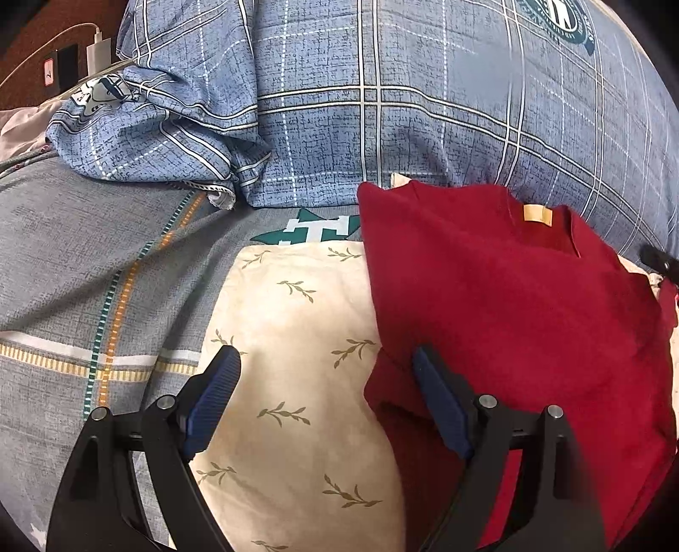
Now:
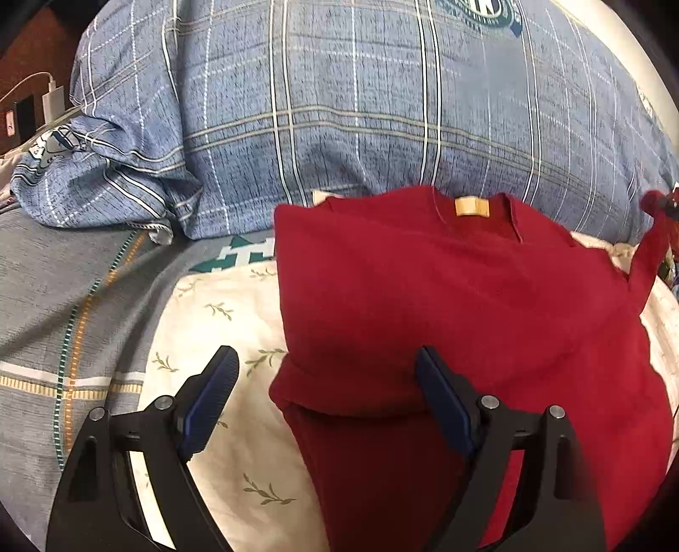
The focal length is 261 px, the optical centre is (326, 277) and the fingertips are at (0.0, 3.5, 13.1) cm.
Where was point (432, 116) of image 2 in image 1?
[514, 119]
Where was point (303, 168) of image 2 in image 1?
[387, 147]
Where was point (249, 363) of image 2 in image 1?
[337, 353]
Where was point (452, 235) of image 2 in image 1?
[521, 240]
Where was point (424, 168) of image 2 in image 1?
[501, 169]
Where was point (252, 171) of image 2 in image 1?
[330, 143]
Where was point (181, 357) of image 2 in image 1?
[250, 338]
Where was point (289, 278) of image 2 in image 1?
[378, 264]
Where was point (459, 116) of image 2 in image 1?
[538, 124]
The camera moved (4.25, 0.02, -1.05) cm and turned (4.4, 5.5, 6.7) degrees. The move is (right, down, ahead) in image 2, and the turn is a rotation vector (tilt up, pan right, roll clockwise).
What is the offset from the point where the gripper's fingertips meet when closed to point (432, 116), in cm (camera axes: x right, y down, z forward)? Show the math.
Same point in image 1: (514, 119)
Lens distortion: too large to triangulate
Depth ~ 21.0 cm
Right of the camera ~ 10.6 cm
Down from the camera ~ -16.1 cm
Offset = (right, down, depth) - fingertips = (10.6, -16.1, 21.0) - (0.0, 3.5, 13.1) = (10.6, -19.6, 7.9) cm
Between the fingers? no
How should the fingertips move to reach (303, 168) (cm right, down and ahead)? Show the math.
Same point in image 1: (387, 147)
Lens distortion: too large to triangulate
Depth ~ 23.2 cm
Right of the camera ~ -2.2 cm
Down from the camera ~ -10.3 cm
Offset = (right, down, depth) - fingertips = (-2.2, -10.3, 23.2) - (0.0, 3.5, 13.1) = (-2.2, -13.8, 10.1) cm
Between the fingers? no
